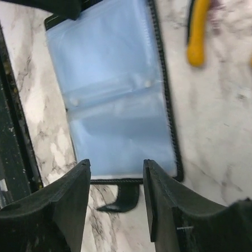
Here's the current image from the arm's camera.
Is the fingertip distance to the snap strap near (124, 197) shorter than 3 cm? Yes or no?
No.
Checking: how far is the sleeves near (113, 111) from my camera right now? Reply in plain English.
I'd estimate 18.9 cm.
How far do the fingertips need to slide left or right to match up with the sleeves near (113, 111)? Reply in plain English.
My estimate is 0.5 cm left.
